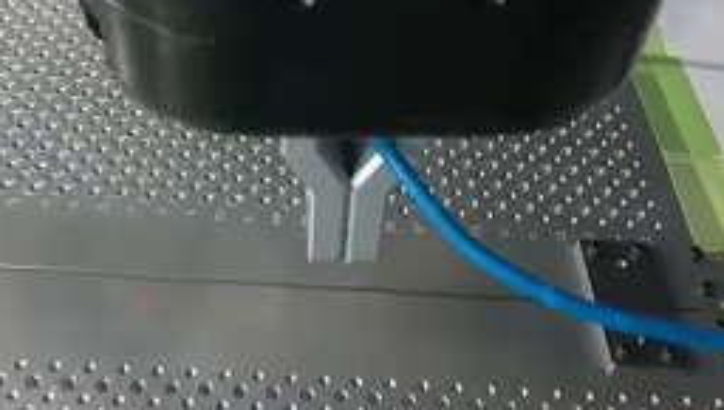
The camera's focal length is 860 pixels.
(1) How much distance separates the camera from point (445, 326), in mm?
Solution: Point (445, 326) sits about 554 millimeters away.
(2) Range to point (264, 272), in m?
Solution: Around 0.560 meters.
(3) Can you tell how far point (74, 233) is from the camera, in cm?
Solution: Point (74, 233) sits about 55.7 centimeters away.
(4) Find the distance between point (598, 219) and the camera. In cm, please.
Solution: The depth is 63.3 centimeters.
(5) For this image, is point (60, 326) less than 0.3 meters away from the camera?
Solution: No
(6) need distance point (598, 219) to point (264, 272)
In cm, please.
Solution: About 24.5 centimeters apart.
